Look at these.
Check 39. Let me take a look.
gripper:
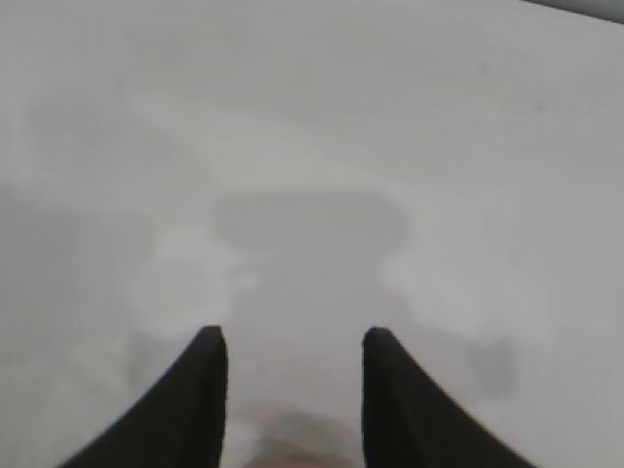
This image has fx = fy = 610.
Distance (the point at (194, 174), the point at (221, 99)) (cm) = 4.0
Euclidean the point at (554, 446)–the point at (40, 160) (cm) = 27.6
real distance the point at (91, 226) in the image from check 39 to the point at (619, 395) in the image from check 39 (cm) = 25.8
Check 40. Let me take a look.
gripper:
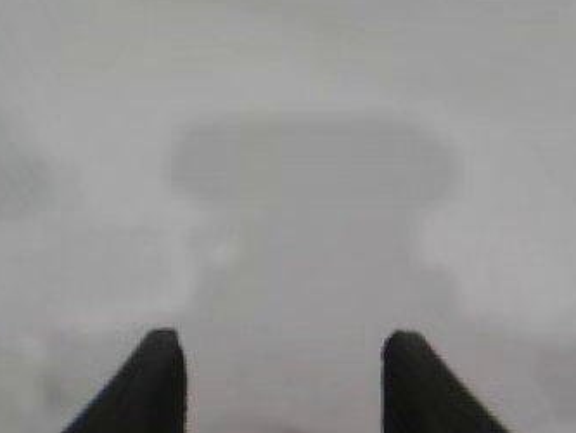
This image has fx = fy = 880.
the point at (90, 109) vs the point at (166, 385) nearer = point at (166, 385)
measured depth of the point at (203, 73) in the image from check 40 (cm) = 29.6
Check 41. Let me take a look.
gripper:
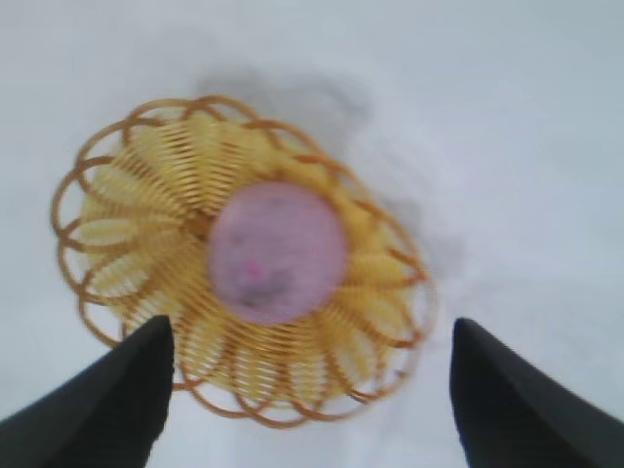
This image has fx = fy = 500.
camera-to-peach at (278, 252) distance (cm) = 24.2
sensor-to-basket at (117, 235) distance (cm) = 25.9
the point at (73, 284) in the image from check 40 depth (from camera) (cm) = 29.2
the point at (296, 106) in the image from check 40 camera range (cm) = 29.4
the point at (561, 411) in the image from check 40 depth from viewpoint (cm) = 28.6
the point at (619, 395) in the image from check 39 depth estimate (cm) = 28.7
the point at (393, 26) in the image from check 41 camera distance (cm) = 25.4
